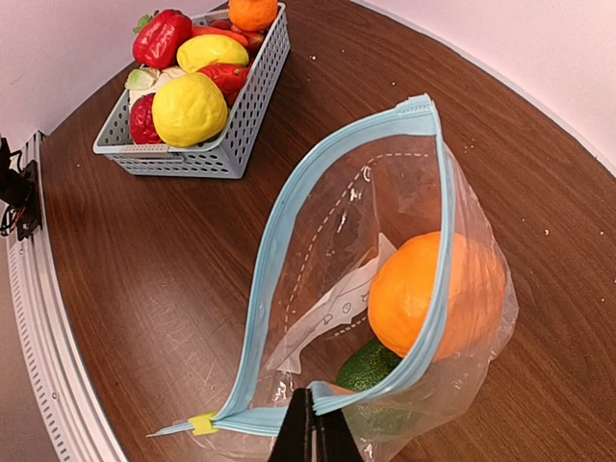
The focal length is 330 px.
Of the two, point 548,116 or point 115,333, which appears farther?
point 548,116

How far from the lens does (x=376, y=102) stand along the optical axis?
1.341ft

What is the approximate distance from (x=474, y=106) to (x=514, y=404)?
365 mm

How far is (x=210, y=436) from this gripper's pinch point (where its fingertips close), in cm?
26.4

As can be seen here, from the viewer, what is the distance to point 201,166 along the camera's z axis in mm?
371

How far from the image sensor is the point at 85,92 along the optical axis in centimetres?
58.5

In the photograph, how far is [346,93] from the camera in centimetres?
42.4

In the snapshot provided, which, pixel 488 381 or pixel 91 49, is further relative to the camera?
pixel 91 49

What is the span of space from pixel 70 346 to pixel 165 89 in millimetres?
354

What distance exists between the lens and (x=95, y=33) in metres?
0.51

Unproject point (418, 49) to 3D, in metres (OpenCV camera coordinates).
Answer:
(0.166, -0.283, 0.444)

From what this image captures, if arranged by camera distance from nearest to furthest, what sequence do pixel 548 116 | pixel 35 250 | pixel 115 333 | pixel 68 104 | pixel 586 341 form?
pixel 586 341 < pixel 115 333 < pixel 548 116 < pixel 35 250 < pixel 68 104

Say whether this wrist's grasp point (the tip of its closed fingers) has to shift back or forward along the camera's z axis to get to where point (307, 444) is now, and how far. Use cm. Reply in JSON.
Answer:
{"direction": "back", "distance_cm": 2.7}

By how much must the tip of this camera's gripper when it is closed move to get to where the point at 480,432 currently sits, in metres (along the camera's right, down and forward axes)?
(0.157, 0.138, 0.146)

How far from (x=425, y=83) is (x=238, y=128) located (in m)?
0.27

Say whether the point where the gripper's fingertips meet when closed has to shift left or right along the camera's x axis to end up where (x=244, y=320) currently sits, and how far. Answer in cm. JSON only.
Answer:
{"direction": "left", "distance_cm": 7.1}

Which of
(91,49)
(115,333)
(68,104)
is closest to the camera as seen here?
(115,333)

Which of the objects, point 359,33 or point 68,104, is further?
point 68,104

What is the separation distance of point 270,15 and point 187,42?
0.396ft

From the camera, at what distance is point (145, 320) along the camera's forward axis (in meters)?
0.34

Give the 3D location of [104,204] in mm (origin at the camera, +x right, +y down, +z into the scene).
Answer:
(-314, -36, 423)

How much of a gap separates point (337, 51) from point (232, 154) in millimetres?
263

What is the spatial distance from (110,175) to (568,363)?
2.149 feet

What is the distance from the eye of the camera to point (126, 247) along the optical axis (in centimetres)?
38.3

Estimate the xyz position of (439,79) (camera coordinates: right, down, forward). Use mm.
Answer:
(182, -214, 412)

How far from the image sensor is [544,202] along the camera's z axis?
0.32 metres

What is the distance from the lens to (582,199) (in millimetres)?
307
